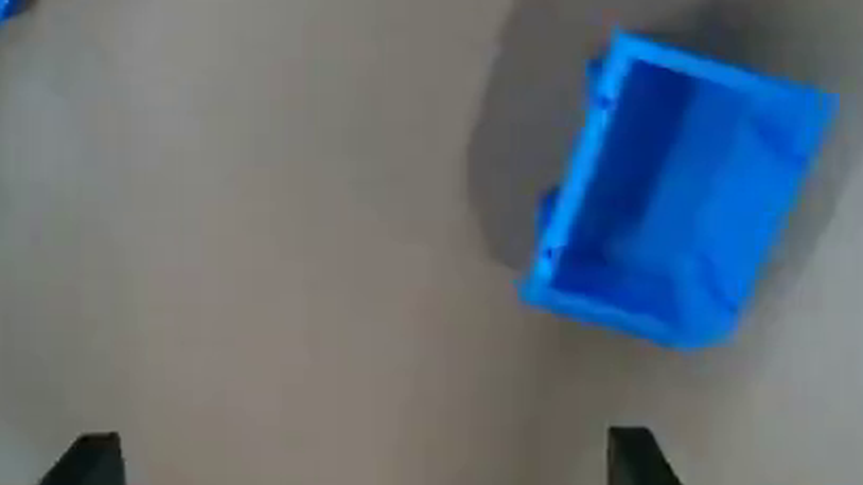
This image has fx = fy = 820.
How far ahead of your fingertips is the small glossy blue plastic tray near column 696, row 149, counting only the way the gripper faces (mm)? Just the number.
336
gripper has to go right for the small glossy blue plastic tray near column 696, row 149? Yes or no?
Yes.
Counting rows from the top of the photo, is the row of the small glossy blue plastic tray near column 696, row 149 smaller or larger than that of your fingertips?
Smaller.
